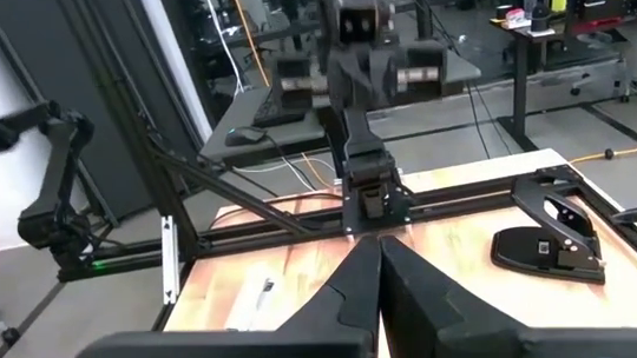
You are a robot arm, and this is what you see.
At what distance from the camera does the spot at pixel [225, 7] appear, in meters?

It's 3.47 m away.

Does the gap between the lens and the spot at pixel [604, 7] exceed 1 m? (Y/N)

Y

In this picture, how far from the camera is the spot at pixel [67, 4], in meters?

0.54 m from the camera.

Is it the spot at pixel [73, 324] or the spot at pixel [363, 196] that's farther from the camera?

My answer is the spot at pixel [73, 324].

